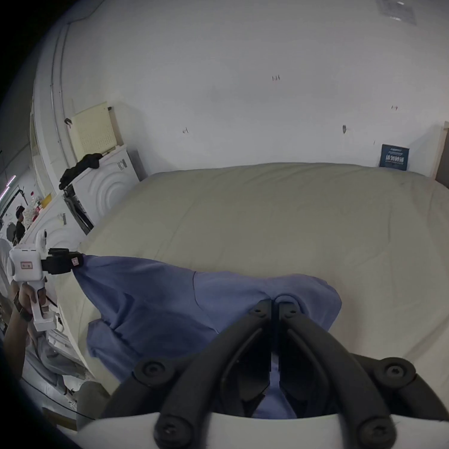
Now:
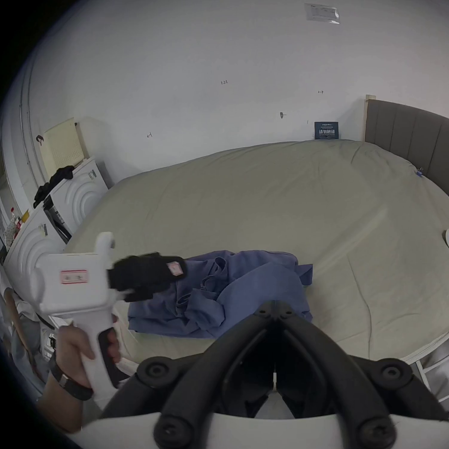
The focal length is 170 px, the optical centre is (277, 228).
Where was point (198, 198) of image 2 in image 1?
[223, 244]
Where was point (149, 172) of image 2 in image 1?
[183, 174]
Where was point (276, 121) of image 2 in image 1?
[336, 136]
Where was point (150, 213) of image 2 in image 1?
[165, 244]
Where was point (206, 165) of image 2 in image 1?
[245, 183]
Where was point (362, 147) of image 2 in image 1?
[437, 192]
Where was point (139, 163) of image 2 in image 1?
[174, 160]
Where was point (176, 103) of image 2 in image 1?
[218, 98]
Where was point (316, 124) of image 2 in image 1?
[384, 147]
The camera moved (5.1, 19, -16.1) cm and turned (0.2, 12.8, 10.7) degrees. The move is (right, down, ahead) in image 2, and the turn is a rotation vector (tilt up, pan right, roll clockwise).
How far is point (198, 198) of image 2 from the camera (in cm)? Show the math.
In image 1: (223, 244)
Lens distortion: too large to triangulate
Estimated depth ≈ 57.1 cm
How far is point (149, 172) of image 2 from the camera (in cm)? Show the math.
In image 1: (183, 174)
Lens distortion: too large to triangulate
Estimated depth ≈ 97.5 cm
